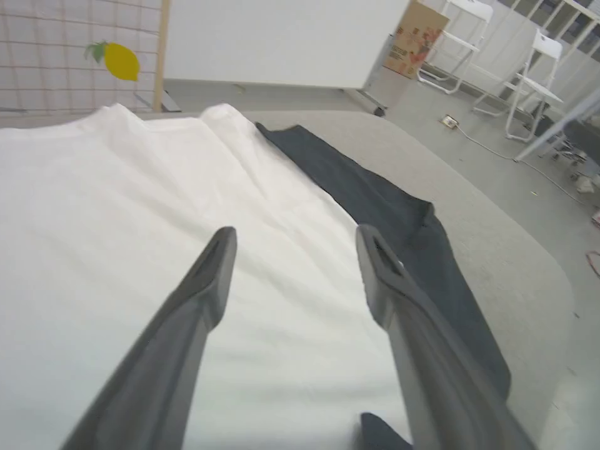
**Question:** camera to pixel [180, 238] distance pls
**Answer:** 22 cm.

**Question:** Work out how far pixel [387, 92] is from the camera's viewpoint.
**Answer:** 205 cm.

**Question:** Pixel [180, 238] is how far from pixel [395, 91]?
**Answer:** 226 cm.

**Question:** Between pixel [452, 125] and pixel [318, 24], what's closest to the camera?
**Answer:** Pixel [318, 24].

